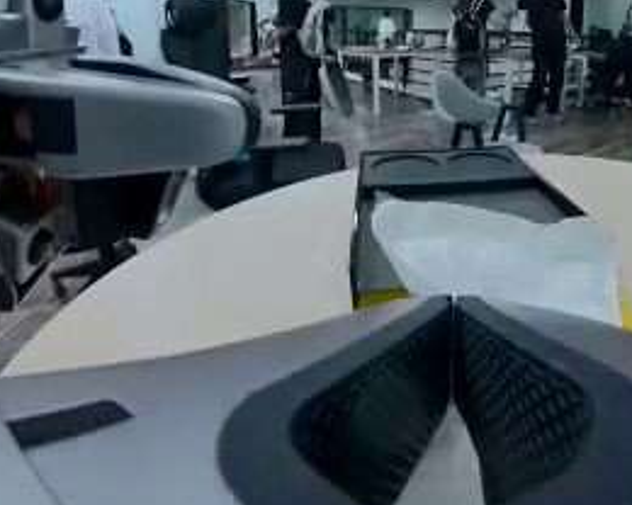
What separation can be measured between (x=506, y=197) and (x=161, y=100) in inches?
13.16

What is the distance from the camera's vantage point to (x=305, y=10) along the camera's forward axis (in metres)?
2.056

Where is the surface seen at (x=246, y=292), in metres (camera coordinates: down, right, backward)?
(0.041, -0.069, -0.407)

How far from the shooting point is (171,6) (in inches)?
45.55

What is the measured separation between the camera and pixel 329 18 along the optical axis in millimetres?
2118

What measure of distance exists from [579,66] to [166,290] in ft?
15.110

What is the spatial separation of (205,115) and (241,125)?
0.014 metres

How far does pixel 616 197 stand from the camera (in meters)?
0.419

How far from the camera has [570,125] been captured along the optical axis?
2888mm

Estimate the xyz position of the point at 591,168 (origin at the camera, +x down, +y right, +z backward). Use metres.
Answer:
(-0.115, 0.463, -0.504)

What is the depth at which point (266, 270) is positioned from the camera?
434 millimetres

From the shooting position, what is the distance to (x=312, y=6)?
2047mm

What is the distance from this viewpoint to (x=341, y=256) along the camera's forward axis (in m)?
0.438

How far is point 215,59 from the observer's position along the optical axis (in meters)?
1.430

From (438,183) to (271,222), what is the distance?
9.49 inches

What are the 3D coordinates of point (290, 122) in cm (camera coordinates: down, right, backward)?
(-76.5, -18.4, -223.1)

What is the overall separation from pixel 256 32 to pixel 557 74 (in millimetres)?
2830
